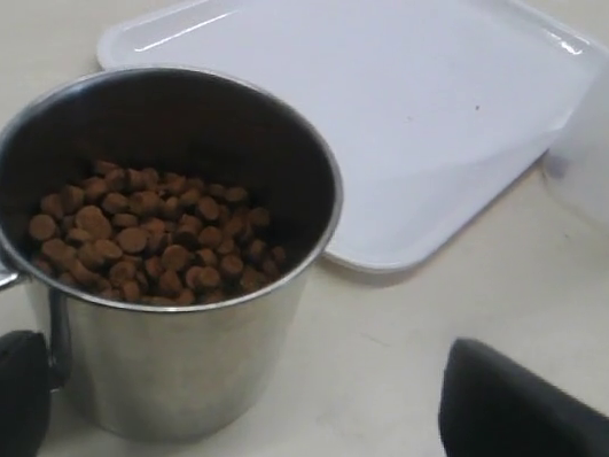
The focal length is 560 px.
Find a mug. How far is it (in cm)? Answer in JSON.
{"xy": [169, 373], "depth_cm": 13.4}
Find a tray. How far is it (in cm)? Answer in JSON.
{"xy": [436, 100], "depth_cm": 29.8}
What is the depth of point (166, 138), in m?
0.171
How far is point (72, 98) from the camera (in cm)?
15.0
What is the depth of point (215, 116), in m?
0.165
